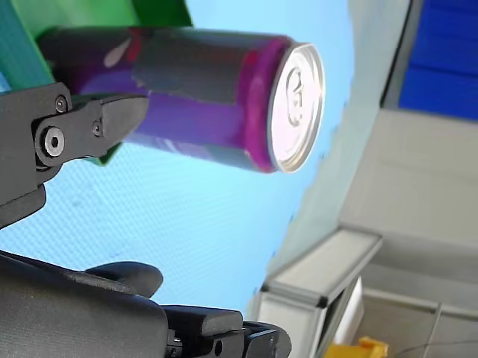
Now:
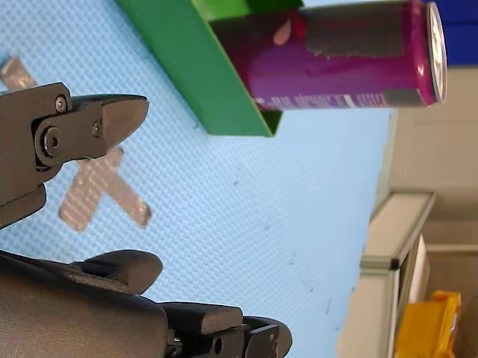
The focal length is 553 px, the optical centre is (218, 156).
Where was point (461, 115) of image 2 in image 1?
[428, 166]
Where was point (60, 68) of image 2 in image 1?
out of view
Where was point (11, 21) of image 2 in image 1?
out of view
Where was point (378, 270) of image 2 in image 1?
[308, 302]
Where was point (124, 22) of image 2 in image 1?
out of view
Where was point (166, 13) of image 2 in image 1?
out of view
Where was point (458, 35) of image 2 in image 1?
[445, 85]
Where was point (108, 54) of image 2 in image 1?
out of view
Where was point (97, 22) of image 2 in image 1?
out of view
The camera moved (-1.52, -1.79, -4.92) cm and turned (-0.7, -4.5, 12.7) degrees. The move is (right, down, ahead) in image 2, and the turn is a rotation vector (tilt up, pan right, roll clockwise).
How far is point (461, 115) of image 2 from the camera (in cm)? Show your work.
In image 1: (428, 166)
Lens distortion: too large to triangulate
Estimated depth ≈ 168.8 cm
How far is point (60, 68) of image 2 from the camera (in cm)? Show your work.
In image 1: out of view, so can't triangulate
Estimated depth ≈ 22.7 cm
